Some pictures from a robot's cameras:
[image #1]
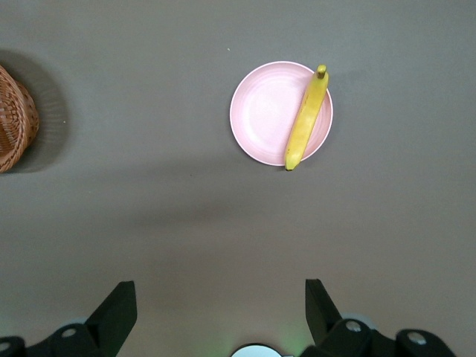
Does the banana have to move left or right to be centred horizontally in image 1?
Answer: left
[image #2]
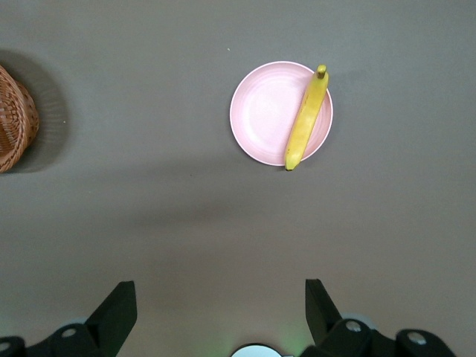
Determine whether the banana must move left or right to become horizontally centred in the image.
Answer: left
